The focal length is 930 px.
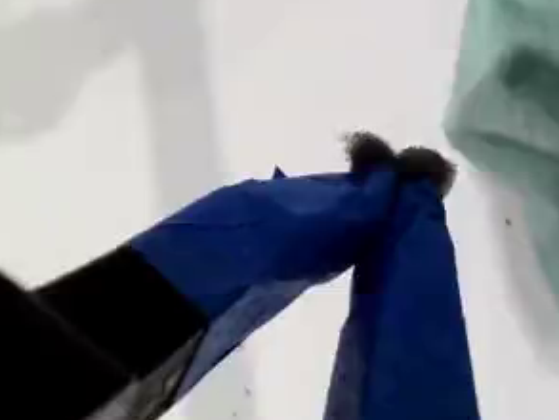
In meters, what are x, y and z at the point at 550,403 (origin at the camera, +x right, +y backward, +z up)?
(0.068, -0.229, -0.049)

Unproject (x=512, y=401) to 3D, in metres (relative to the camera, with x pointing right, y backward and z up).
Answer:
(0.060, -0.235, -0.049)

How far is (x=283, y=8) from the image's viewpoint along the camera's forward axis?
264 mm

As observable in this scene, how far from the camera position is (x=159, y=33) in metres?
0.29

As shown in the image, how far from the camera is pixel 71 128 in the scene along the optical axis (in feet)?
1.06

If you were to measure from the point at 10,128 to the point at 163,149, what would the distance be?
0.07 m

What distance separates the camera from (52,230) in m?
0.34

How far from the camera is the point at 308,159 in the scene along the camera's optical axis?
26.5 cm

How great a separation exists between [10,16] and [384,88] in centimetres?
15.0

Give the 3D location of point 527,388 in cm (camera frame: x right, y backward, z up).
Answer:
(6.3, -23.2, -4.5)

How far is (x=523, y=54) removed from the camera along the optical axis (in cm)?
21.8

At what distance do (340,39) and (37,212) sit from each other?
14.0cm

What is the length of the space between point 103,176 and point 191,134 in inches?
1.65

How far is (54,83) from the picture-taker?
324 mm

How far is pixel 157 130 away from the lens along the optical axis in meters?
0.30

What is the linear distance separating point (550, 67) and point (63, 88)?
6.74 inches

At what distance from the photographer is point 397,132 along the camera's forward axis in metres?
0.25
